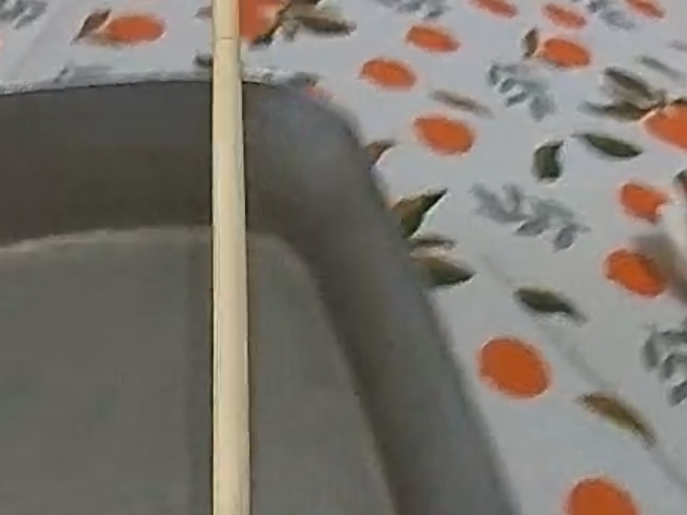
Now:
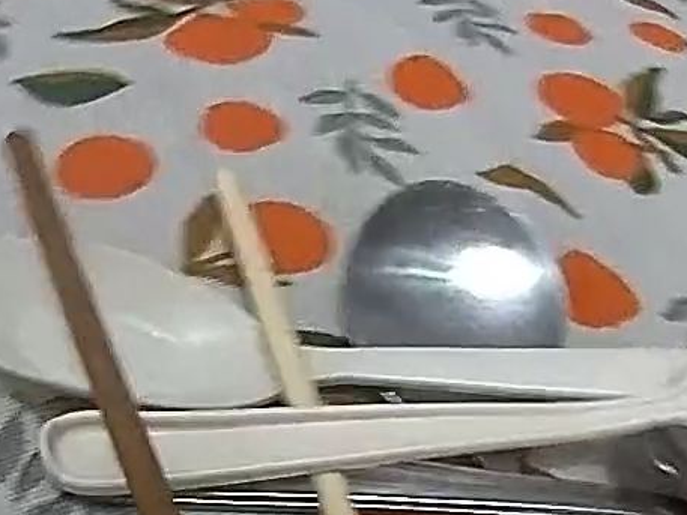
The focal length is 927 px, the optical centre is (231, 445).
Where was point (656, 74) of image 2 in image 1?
out of view
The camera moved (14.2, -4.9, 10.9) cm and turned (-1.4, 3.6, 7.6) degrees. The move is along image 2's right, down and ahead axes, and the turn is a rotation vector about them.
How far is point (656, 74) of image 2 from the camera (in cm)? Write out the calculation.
Match in image 1: out of view, so can't triangulate
Depth ≈ 23.8 cm
